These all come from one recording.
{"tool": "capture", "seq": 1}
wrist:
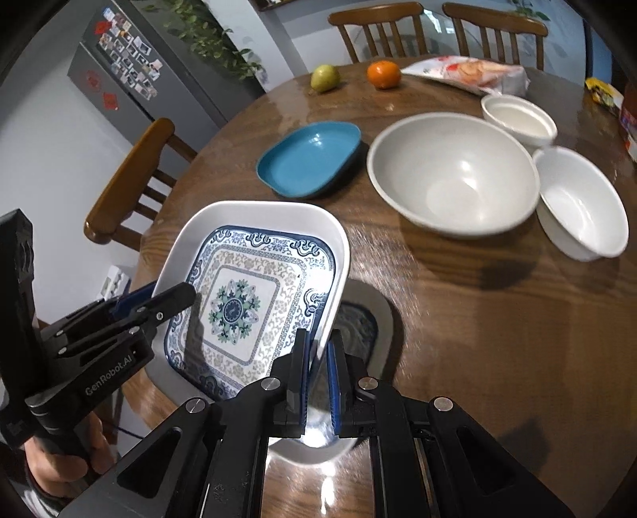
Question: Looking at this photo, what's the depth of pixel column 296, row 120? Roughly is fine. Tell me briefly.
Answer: Looks like 39 cm.

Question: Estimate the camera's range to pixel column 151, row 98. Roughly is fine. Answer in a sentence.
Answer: It's about 85 cm away.

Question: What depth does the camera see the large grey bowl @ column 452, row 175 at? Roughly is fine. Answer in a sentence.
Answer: The large grey bowl @ column 452, row 175 sits about 20 cm away.

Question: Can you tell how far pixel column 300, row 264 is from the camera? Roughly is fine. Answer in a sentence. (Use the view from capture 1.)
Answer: It's about 15 cm away.

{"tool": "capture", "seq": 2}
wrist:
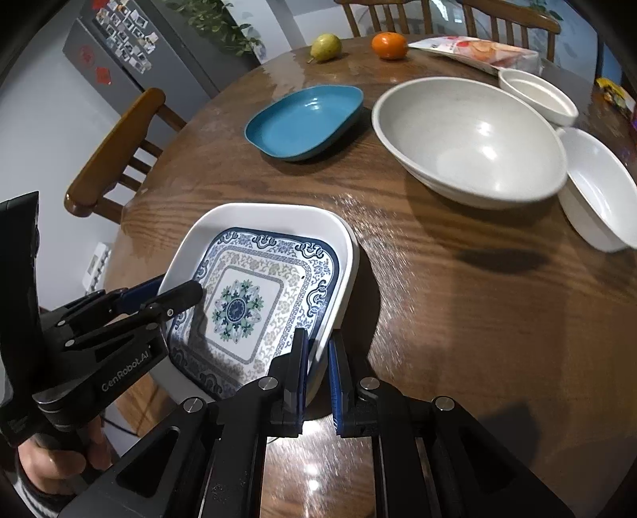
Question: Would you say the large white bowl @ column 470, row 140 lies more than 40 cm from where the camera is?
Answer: no

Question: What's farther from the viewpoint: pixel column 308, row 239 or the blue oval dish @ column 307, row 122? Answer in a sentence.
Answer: The blue oval dish @ column 307, row 122 lies farther out.

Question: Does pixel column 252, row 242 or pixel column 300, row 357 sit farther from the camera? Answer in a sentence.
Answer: Pixel column 252, row 242 lies farther out.

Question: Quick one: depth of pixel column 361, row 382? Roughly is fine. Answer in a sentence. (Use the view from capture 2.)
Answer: It's roughly 8 cm from the lens.

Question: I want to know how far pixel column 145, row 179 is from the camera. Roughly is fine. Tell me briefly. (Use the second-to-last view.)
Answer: Approximately 50 cm.

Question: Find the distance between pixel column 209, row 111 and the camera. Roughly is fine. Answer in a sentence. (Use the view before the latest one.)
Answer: I'd say 97 cm.

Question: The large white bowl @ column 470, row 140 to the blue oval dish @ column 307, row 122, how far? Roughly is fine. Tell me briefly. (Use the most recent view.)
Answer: ~18 cm

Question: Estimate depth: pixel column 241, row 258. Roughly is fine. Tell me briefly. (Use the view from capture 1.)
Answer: Maybe 17 cm.

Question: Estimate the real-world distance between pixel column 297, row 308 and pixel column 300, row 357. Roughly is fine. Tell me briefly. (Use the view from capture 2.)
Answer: 5 cm

